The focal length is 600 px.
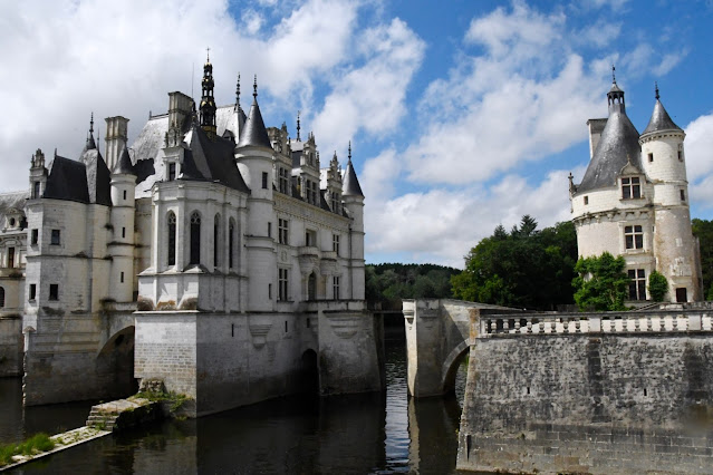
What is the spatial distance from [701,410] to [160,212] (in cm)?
2335

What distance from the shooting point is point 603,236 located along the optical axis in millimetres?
33250

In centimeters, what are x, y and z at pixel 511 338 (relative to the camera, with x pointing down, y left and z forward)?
(326, -500, 1948)

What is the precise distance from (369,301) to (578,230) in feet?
43.5

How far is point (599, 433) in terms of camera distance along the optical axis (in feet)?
56.3

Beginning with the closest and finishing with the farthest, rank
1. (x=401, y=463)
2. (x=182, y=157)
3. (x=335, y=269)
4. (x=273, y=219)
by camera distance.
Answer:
(x=401, y=463), (x=182, y=157), (x=273, y=219), (x=335, y=269)

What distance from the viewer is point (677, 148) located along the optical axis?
31.6 m

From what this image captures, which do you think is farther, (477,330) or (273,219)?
(273,219)

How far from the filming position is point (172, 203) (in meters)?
29.0

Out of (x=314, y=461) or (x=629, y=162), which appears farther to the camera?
(x=629, y=162)

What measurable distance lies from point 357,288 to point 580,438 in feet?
91.8

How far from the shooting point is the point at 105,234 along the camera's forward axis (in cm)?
3381

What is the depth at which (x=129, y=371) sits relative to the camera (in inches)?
1378

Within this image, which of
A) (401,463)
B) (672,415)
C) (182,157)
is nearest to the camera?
(672,415)

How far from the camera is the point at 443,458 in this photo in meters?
20.4

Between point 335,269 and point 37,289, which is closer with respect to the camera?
point 37,289

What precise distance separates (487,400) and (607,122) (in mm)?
23004

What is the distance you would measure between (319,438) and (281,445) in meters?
1.76

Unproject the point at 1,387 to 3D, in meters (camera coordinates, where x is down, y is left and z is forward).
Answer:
(9.81, 23.19, 39.50)

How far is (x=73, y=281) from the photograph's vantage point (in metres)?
32.6

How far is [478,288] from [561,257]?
968 centimetres

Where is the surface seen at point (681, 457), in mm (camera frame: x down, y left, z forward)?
(5919, -8722, 16234)

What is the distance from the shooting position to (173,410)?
87.9 ft
